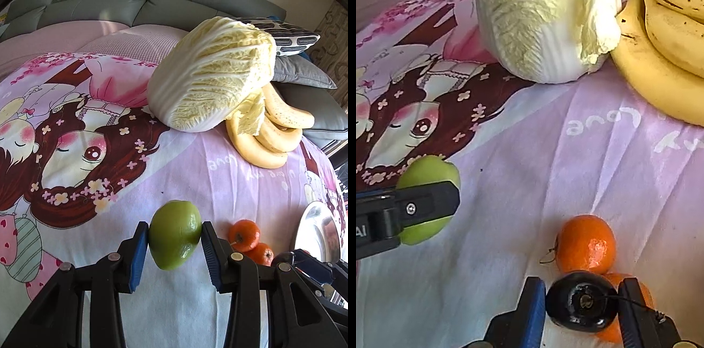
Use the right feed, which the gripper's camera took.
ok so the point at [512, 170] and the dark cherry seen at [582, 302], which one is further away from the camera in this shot the point at [512, 170]
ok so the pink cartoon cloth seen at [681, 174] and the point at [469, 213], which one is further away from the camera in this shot the point at [469, 213]
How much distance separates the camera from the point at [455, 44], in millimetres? approx. 373 mm
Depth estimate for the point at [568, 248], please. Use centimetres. approx. 17.1 cm
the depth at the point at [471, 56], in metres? approx. 0.350 m
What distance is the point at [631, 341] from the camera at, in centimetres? approx. 8.4 cm
